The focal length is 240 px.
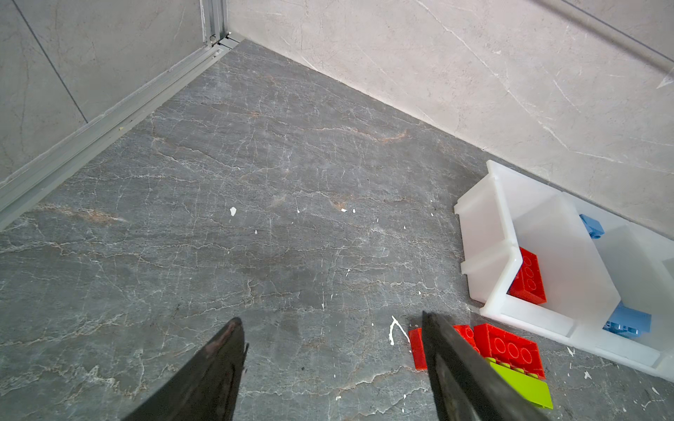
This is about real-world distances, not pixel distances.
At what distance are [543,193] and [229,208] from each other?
41.4 centimetres

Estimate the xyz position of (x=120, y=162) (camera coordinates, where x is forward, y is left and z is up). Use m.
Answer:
(0.249, 0.229, 0.037)

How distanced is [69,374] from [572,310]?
46.2 cm

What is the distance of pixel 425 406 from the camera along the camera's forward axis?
213 millimetres

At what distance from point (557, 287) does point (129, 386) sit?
1.431ft

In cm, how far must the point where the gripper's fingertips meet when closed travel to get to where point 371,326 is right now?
16.2

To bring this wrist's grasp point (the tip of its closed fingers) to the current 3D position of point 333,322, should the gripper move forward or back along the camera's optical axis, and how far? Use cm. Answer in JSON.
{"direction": "forward", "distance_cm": 13.4}

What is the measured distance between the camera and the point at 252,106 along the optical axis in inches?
13.94

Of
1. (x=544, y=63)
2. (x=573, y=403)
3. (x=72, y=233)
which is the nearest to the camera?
(x=72, y=233)

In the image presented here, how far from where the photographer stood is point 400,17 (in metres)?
0.40

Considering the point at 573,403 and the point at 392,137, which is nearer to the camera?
the point at 573,403

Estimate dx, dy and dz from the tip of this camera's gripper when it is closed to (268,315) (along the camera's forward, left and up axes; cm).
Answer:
(12.1, 6.2, -4.8)

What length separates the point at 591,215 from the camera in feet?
1.13

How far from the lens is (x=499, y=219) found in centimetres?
27.1

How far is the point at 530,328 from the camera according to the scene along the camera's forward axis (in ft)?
0.84

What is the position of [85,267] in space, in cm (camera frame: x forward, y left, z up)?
(19.4, 20.7, -5.3)

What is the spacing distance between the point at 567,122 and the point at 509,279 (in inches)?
15.88

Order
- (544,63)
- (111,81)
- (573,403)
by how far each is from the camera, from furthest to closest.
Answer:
(544,63)
(111,81)
(573,403)

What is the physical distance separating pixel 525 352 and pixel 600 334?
89 mm

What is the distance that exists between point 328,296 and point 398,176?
0.21 m

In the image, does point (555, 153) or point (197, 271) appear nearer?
point (197, 271)

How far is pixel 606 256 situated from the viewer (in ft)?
1.15

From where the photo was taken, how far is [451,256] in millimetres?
314

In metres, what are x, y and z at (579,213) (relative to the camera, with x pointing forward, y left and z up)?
(0.343, -0.352, -0.020)

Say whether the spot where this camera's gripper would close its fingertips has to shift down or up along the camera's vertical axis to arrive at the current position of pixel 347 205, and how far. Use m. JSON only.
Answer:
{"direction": "up", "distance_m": 0.044}

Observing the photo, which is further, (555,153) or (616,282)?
(555,153)

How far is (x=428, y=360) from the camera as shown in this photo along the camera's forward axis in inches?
3.55
